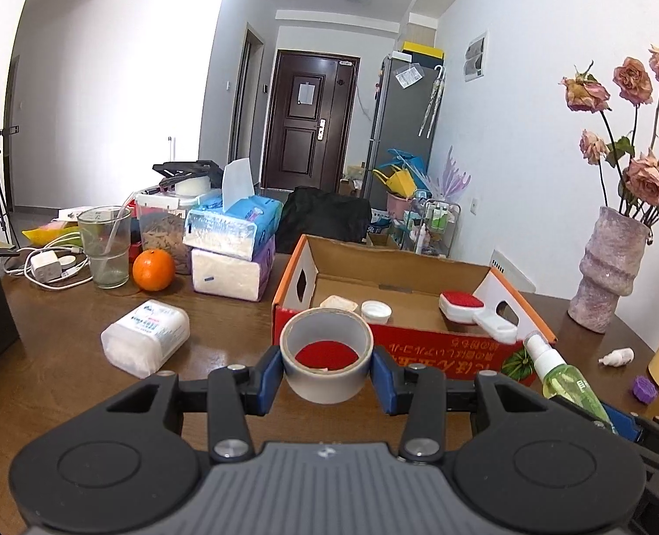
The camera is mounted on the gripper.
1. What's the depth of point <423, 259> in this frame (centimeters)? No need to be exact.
50 centimeters
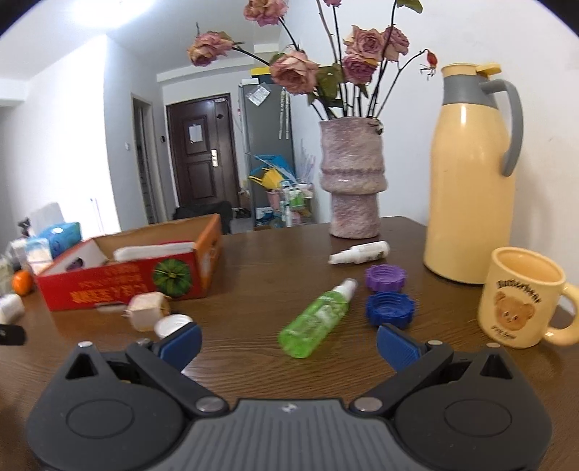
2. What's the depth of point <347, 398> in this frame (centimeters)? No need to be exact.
19 centimeters
